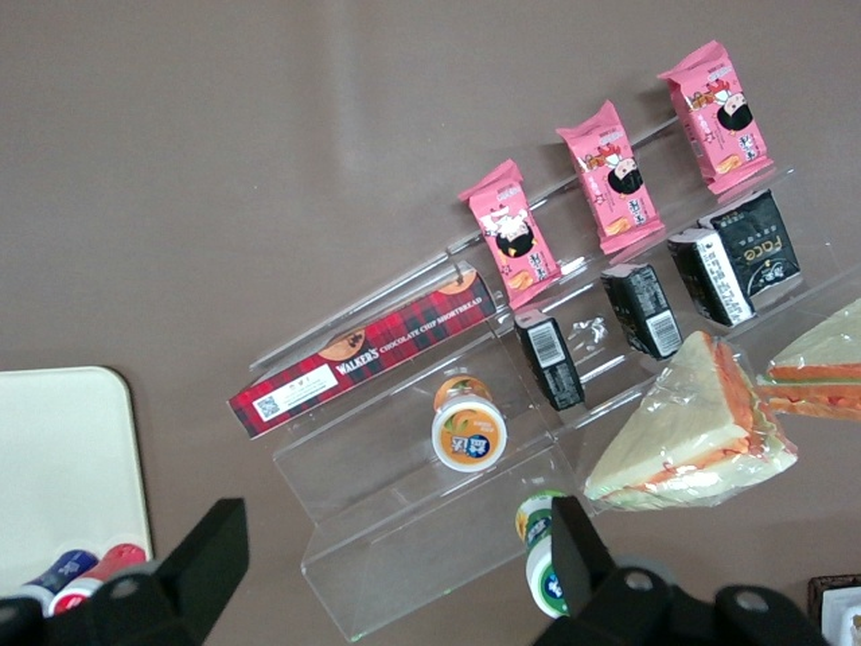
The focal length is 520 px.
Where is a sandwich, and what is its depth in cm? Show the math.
Position in the image: (701, 440)
Edge pixels: (639, 408), (747, 486)
Span in the image = √((747 − 639)² + (486 − 408)²) = 133 px
Real span ≈ 8.6 cm
Depth = focal length × real span / span in the image = 520 × 8.6 / 133 = 33.6 cm
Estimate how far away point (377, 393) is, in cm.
54.4
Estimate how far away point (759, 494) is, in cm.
56.7
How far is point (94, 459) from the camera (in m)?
0.564
